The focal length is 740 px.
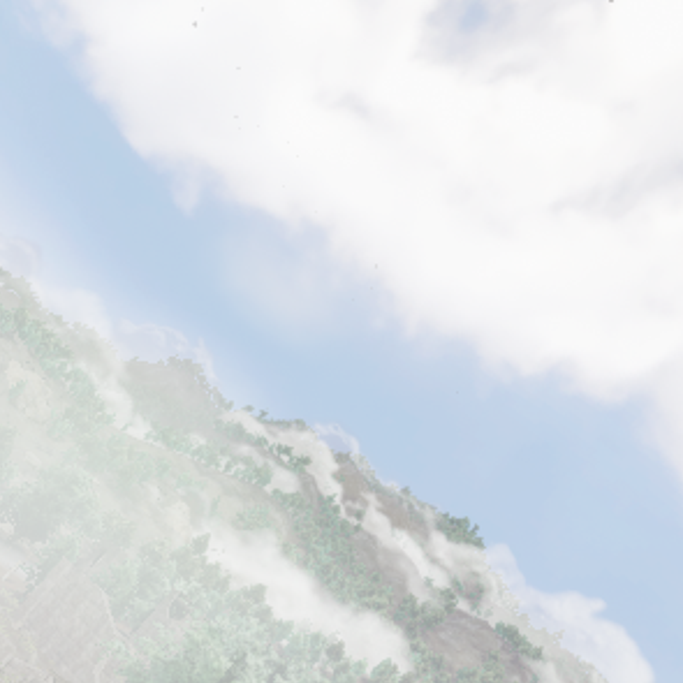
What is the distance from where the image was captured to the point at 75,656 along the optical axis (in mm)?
51876

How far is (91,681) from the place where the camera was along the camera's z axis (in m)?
49.6

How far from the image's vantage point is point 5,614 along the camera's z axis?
55838 mm

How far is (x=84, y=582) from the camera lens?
5717cm

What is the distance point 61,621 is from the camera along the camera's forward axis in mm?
54445

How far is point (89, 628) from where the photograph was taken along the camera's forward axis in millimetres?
53357

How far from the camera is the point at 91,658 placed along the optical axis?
51.1 meters

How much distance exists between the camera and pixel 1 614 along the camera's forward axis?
51082 millimetres

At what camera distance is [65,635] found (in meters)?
53.7
